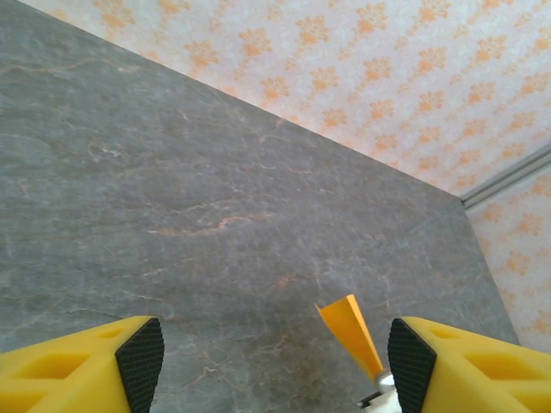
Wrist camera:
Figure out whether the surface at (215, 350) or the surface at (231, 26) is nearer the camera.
The surface at (215, 350)
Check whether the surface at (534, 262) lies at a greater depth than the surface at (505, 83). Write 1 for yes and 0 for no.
1
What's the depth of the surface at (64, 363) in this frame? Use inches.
Around 2.8 inches
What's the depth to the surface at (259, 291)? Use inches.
Around 17.1 inches
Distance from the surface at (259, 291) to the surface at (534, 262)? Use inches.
Around 27.1 inches
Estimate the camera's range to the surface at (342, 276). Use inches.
Around 20.6 inches
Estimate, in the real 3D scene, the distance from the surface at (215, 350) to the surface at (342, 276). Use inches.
Around 9.3 inches
